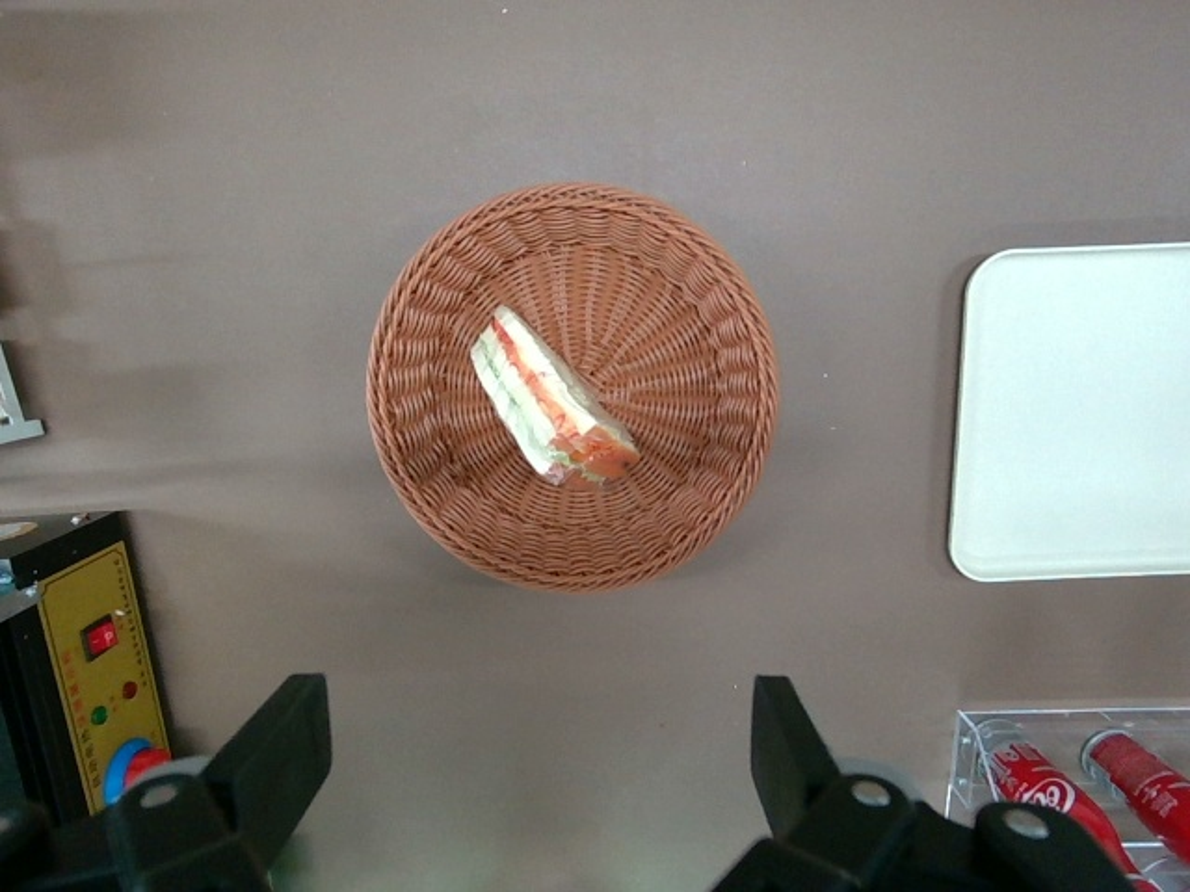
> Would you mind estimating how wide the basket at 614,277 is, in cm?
Roughly 28.8 centimeters.
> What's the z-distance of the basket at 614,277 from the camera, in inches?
Roughly 21.1 inches from the viewpoint.
